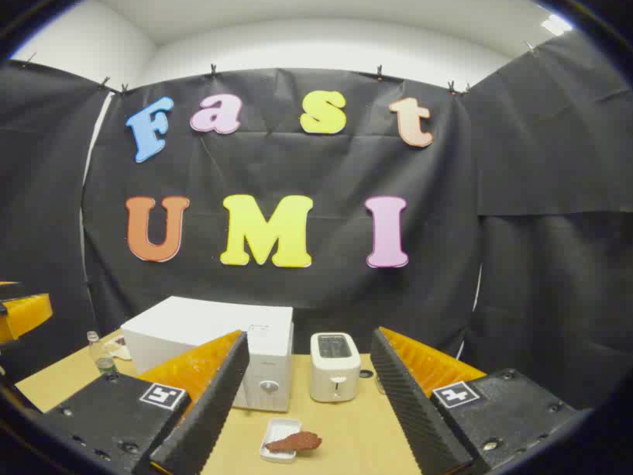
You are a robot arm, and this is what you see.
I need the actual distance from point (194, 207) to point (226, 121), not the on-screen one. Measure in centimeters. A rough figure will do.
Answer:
distance from point (194, 207) to point (226, 121) is roughly 45 centimeters
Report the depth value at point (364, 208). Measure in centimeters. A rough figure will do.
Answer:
Seen from the camera, point (364, 208) lies at a depth of 96 centimeters.
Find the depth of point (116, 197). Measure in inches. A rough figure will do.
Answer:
Point (116, 197) has a depth from the camera of 33 inches.
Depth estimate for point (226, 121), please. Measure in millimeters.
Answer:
Looking through the camera, point (226, 121) is about 913 millimeters away.
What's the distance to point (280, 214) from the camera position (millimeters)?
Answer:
The z-distance from the camera to point (280, 214) is 962 millimeters.
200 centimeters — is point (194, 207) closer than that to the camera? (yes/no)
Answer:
Yes.
